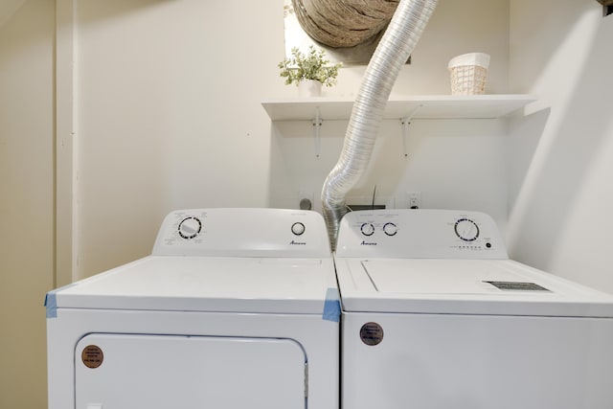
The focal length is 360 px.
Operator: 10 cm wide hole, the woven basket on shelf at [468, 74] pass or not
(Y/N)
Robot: N
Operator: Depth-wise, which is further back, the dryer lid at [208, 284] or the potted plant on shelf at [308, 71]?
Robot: potted plant on shelf
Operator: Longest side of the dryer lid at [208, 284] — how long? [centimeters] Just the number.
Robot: 77
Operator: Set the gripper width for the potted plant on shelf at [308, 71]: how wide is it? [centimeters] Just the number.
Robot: 24
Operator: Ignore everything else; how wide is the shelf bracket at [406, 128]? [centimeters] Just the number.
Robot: 3
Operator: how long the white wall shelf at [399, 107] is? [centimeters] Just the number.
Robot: 113
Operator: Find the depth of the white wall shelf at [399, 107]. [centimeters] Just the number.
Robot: 152
